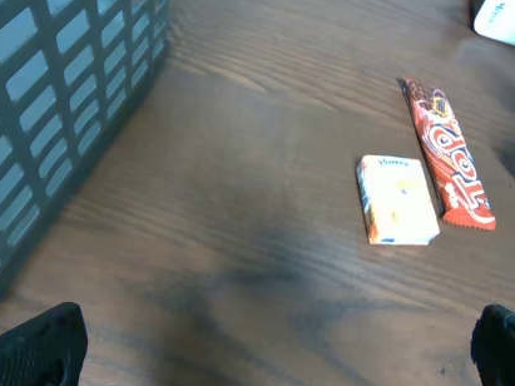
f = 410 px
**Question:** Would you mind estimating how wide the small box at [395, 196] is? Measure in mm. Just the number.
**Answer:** 58

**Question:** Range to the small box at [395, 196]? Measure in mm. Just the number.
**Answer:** 335

